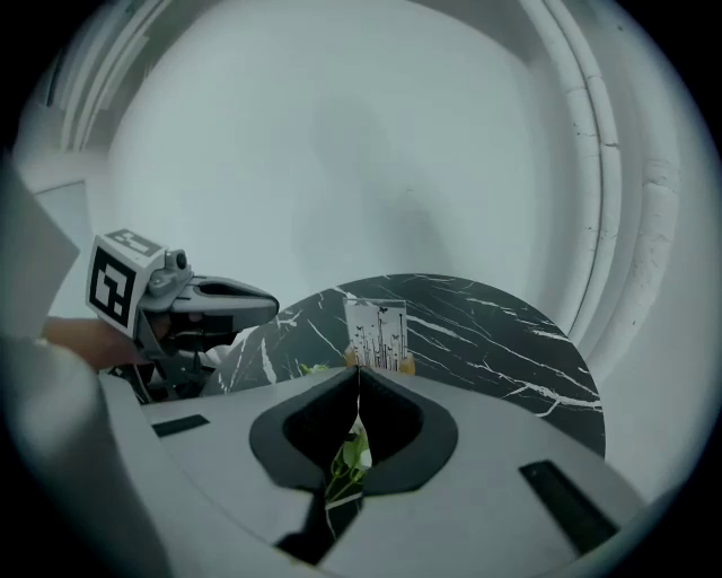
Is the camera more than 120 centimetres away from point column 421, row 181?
No.

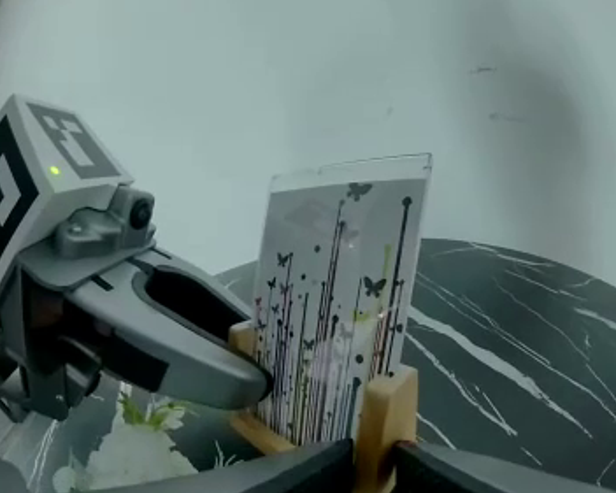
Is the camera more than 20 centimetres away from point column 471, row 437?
No.

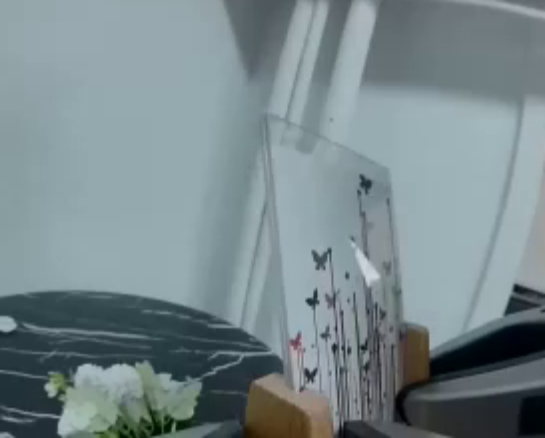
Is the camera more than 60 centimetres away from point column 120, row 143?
Yes.

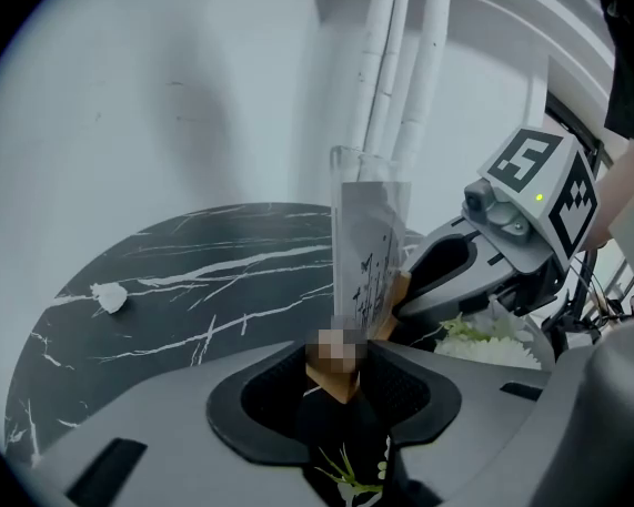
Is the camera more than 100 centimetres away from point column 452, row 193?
No.

